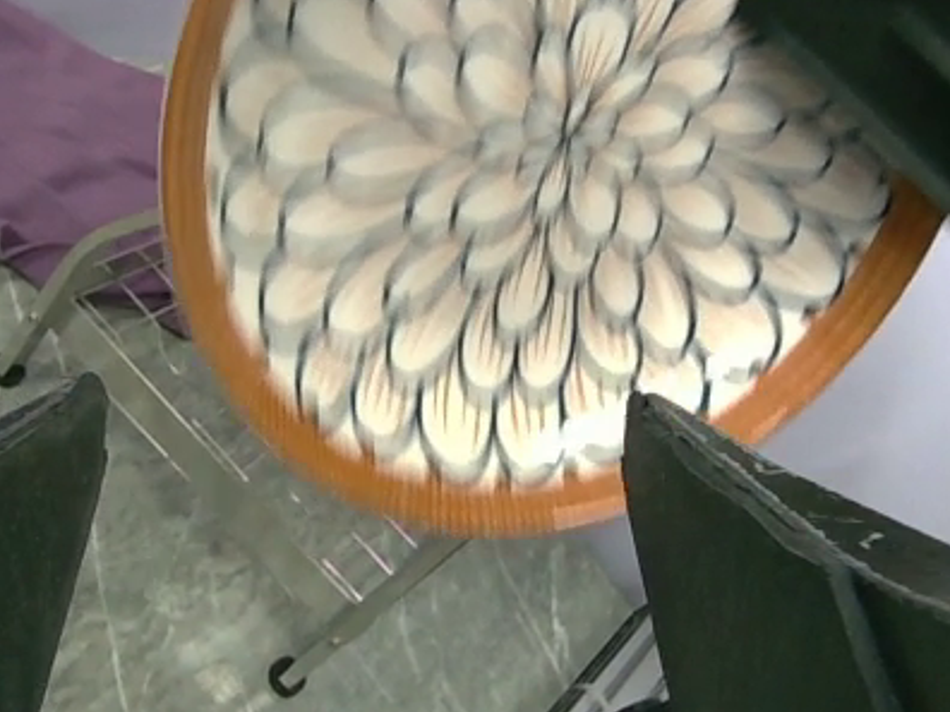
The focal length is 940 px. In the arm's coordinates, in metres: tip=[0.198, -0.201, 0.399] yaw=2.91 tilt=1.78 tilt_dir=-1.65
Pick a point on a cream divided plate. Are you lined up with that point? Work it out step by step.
Cream divided plate: at (495, 183)
Going straight down, the gripper lands: below the picture
Gap right in the picture ≈ 0.030 m
Gap up in the picture ≈ 0.096 m
Picture right, in the arm's axes = (cos(yaw), sin(yaw)) = (cos(2.91), sin(2.91)) = (-0.973, 0.230)
Picture up, in the arm's axes = (-sin(yaw), cos(yaw)) = (-0.230, -0.973)
Move = gap right * picture right + gap up * picture up = 0.030 * (-0.973, 0.230) + 0.096 * (-0.230, -0.973) = (-0.051, -0.087) m
Goal = tip + move = (0.198, -0.201) + (-0.051, -0.087) = (0.147, -0.288) m
Distance to move = sqrt((-0.051)^2 + (-0.087)^2) = 0.101 m
Lined up (within 0.02 m)? 0.101 >= 0.02, so no
